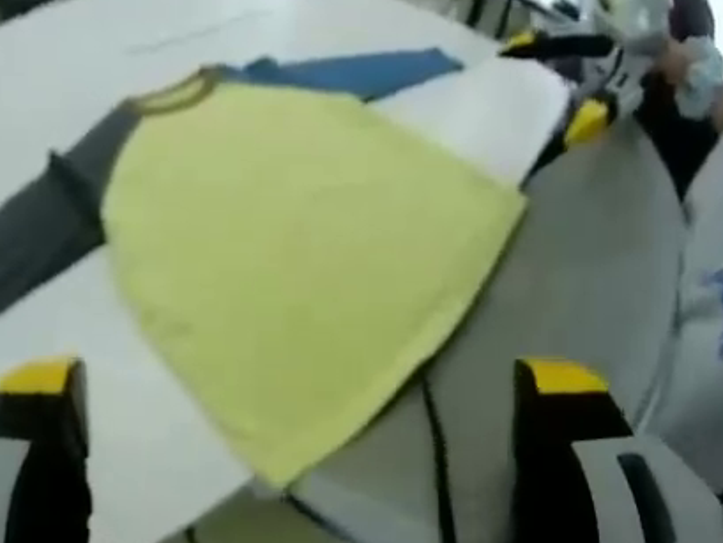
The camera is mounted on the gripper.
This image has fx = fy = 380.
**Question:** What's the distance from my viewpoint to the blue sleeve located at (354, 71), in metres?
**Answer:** approx. 0.50 metres

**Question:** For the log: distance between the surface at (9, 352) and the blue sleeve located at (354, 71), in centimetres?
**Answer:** approx. 55 centimetres

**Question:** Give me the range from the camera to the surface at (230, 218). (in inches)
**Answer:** approx. 12 inches

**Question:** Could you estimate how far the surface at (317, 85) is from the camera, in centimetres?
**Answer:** approx. 46 centimetres

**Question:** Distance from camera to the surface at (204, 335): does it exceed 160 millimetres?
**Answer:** yes

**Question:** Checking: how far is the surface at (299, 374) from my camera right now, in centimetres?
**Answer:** approx. 24 centimetres

